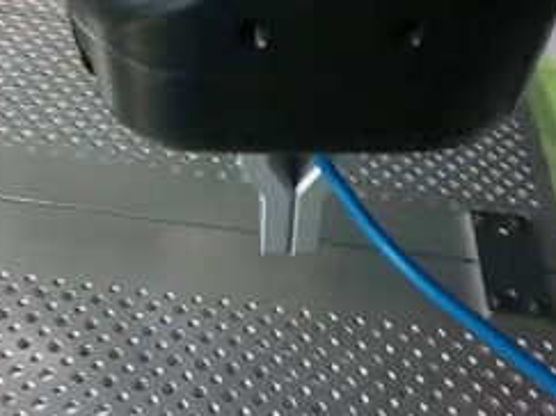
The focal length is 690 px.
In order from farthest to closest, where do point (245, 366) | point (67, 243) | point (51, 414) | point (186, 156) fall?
point (186, 156), point (67, 243), point (245, 366), point (51, 414)

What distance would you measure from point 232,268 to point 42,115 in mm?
221

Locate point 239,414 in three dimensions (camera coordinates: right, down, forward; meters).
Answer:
(-0.025, 0.135, 0.453)

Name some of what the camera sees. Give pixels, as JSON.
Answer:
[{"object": "cable", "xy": [433, 296]}]

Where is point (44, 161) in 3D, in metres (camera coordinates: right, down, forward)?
(-0.191, -0.038, 0.559)

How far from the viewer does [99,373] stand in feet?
1.487

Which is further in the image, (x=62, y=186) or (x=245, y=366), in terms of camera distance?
(x=62, y=186)

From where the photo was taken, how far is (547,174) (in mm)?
641

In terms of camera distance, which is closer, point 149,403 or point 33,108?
point 149,403

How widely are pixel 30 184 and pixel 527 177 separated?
429mm

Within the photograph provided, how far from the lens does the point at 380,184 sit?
603 millimetres

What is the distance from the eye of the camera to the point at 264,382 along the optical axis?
46.9cm

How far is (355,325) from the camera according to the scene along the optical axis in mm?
509

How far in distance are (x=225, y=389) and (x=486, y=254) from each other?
0.242 m

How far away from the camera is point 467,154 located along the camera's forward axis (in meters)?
0.643

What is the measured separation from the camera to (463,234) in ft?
1.909

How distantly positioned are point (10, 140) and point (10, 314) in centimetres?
16.6

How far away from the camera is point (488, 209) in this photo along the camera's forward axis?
0.604 metres
